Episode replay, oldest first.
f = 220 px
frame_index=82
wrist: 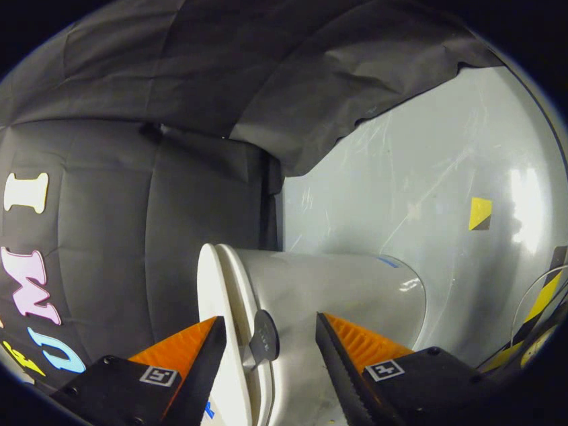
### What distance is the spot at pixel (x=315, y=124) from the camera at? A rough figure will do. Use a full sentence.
Judging by eye, the spot at pixel (x=315, y=124) is 60 centimetres from the camera.

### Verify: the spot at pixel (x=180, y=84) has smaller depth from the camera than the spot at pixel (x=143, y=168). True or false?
True.

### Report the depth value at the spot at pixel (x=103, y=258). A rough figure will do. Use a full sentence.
The distance from the camera to the spot at pixel (x=103, y=258) comes out to 53 centimetres.

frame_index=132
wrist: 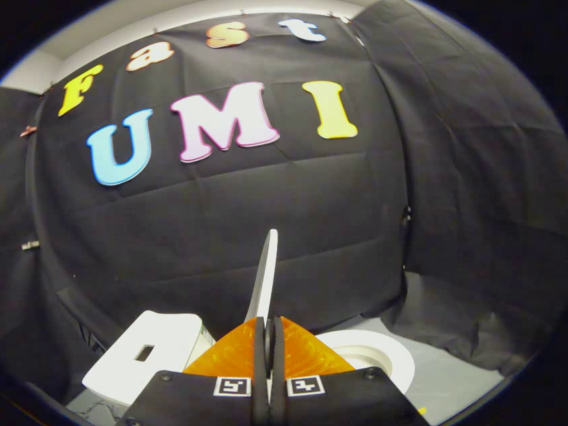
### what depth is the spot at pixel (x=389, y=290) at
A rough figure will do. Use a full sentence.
Along the camera's viewing axis, the spot at pixel (x=389, y=290) is 94 centimetres out.

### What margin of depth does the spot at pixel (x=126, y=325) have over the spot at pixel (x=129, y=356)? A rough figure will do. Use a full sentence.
Taking the spot at pixel (x=129, y=356) as the reference, the spot at pixel (x=126, y=325) is farther away by 49 centimetres.

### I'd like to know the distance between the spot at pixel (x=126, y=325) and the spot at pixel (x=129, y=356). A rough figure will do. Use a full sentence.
Measured point to point, the spot at pixel (x=126, y=325) and the spot at pixel (x=129, y=356) are 76 centimetres apart.

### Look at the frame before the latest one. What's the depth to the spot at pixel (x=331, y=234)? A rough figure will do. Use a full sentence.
The distance from the camera to the spot at pixel (x=331, y=234) comes out to 59 centimetres.

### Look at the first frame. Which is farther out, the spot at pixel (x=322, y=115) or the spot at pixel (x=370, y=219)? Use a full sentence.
Between the spot at pixel (x=322, y=115) and the spot at pixel (x=370, y=219), the one lying at greater depth is the spot at pixel (x=322, y=115).

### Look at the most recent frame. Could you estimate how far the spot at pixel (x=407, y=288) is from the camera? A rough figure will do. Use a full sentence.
The scene depth at the spot at pixel (x=407, y=288) is 93 centimetres.

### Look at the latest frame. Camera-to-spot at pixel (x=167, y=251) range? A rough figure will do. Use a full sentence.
From where the picture was taken, the spot at pixel (x=167, y=251) is about 72 centimetres away.

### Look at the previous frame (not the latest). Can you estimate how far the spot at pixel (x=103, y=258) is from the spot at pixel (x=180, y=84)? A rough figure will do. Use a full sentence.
The 3D distance between the spot at pixel (x=180, y=84) and the spot at pixel (x=103, y=258) comes to 67 centimetres.

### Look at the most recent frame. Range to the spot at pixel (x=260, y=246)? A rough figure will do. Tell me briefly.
The spot at pixel (x=260, y=246) sits 76 centimetres from the camera.

